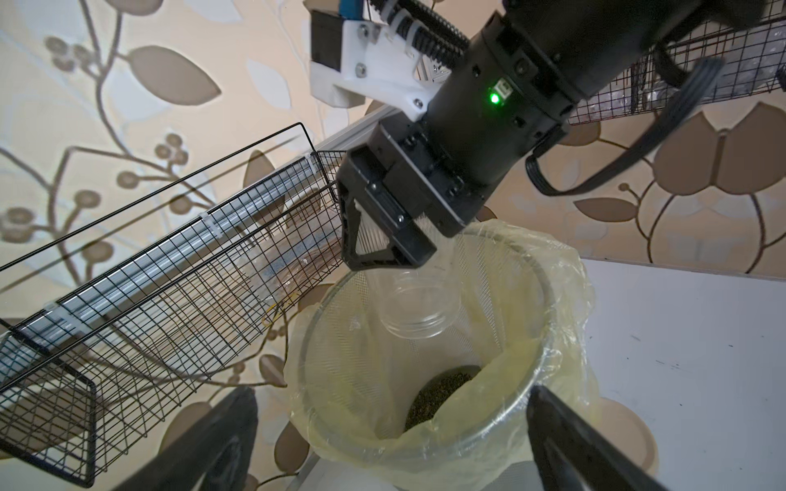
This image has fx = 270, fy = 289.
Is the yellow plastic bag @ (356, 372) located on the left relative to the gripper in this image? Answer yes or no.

yes

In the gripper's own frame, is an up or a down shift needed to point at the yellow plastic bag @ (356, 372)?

down

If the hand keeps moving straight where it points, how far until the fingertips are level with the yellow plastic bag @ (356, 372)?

7.5 inches

